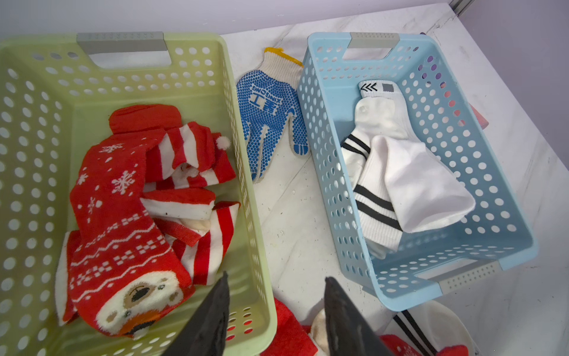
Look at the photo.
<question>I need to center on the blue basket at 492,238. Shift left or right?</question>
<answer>right</answer>
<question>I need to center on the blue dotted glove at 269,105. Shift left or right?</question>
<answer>left</answer>
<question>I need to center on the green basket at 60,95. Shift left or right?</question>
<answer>left</answer>
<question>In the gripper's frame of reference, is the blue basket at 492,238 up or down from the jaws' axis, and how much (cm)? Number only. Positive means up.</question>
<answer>-9.4</answer>
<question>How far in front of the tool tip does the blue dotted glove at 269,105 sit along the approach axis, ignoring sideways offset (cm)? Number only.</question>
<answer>25.4</answer>
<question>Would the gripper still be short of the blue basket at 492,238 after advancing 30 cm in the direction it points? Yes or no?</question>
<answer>No</answer>
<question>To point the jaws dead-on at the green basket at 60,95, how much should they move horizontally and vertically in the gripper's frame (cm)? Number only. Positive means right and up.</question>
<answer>(-26.1, 6.0)</answer>
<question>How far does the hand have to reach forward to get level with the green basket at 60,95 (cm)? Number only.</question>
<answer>18.9</answer>
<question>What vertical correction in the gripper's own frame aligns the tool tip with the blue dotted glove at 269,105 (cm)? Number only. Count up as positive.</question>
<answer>3.9</answer>
